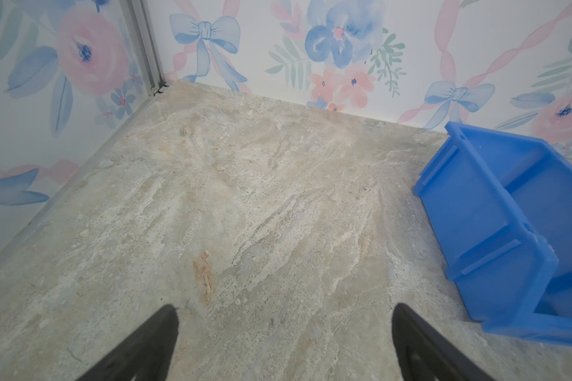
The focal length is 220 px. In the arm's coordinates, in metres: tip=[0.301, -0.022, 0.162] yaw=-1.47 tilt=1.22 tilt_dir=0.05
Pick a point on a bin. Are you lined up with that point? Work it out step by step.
Bin: pixel (517, 210)
Spot straight below the gripper: (260, 366)
Offset right in the picture ≈ 0.241 m
Offset up in the picture ≈ 0.105 m
Picture right, in the arm's axes = (cos(yaw), sin(yaw)) = (cos(-1.47), sin(-1.47)) = (0.101, -0.995)
Picture up, in the arm's axes = (-sin(yaw), cos(yaw)) = (0.995, 0.101)
Move = offset right × picture right + offset up × picture up = 0.241 × (0.101, -0.995) + 0.105 × (0.995, 0.101) = (0.129, -0.229) m
Goal = tip + move = (0.301, -0.022) + (0.129, -0.229) = (0.430, -0.251) m
Length of the move = √(0.129² + (-0.229)²) = 0.263 m
Lined up (within 0.02 m)? 0.263 ≥ 0.02, so no
